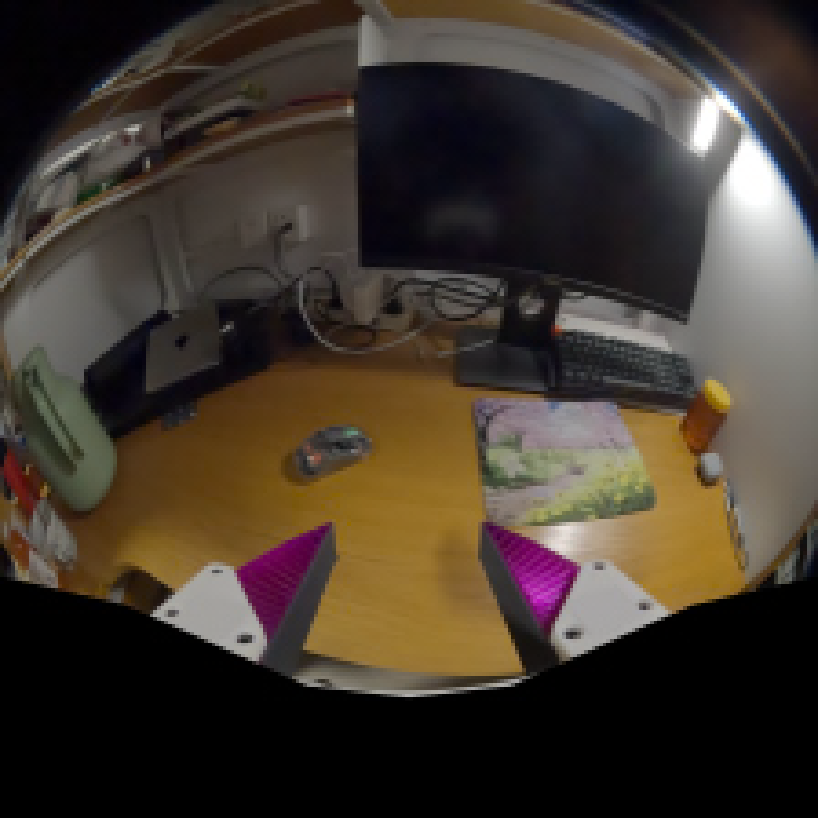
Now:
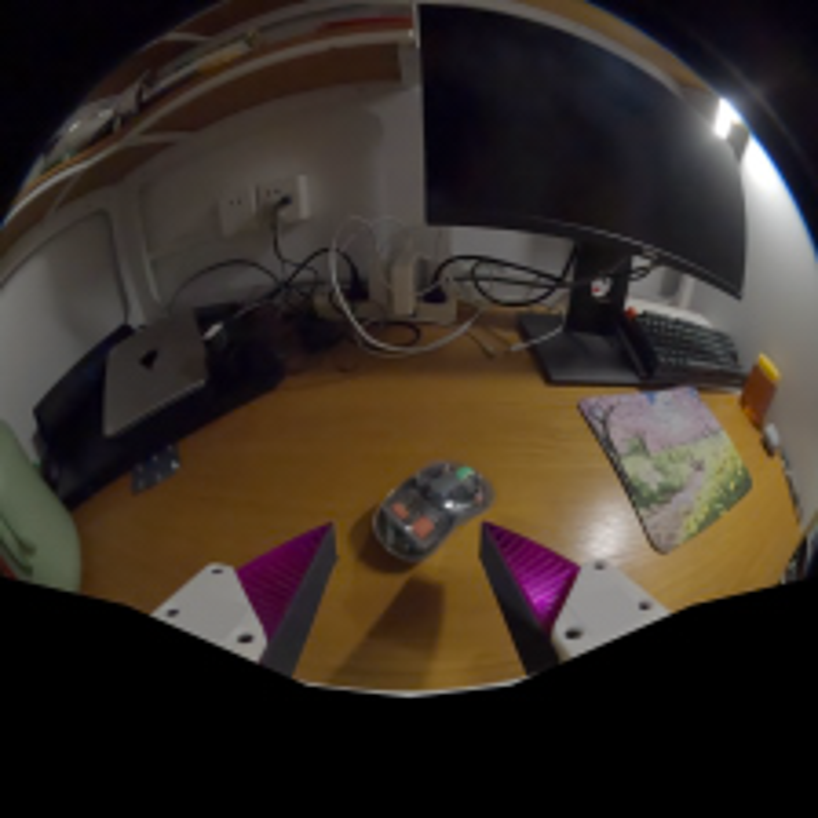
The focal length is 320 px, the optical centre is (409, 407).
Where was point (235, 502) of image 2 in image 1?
[226, 438]
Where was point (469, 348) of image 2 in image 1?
[407, 352]
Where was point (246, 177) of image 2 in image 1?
[260, 201]
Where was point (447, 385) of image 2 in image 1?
[377, 378]
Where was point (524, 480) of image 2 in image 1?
[400, 447]
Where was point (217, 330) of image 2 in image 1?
[229, 328]
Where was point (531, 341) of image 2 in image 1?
[460, 349]
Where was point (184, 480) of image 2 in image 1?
[197, 423]
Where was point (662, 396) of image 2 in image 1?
[569, 406]
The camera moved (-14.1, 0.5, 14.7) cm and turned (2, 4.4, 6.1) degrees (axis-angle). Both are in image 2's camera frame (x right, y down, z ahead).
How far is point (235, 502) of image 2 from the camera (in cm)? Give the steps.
Same point in image 1: (226, 438)
Lens distortion: too large to triangulate
Estimated depth ≈ 25.2 cm
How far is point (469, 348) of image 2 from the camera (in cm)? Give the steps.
Same point in image 1: (407, 352)
Lens distortion: small
Corrected for the turn = (407, 352) rotated by (-2, -4.4, -6.1) degrees = (377, 365)
Shift in x = 377 − 469 = -92 px
Pixels from centre = 377 − 409 = -32 px
Depth = (focal length × move right − pixels from centre × move ahead) ÷ shift = (320 × (-14.1) − (-32) × 14.7) ÷ (-92) = (-4512 − (-470.4)) ÷ (-92) = -4041.6 ÷ (-92) = 43.9 cm
